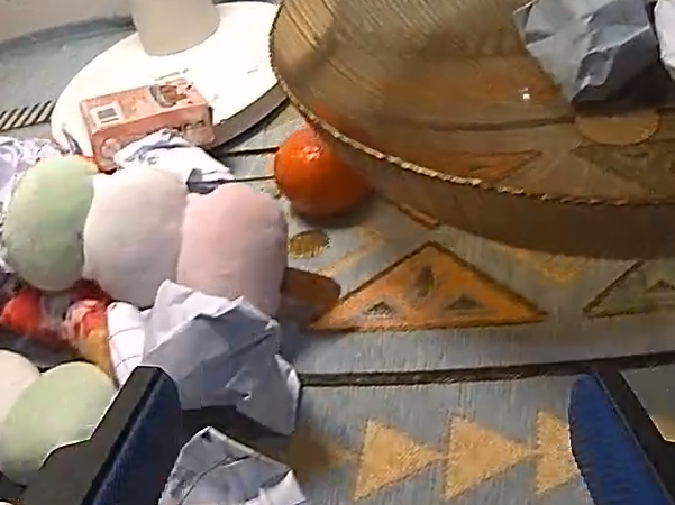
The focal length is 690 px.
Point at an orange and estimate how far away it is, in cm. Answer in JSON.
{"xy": [320, 185], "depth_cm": 27.2}
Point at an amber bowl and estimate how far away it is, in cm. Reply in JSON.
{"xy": [402, 54], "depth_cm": 33.1}
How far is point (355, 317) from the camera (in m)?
0.245
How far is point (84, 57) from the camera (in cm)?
46.6
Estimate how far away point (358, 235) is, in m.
0.276
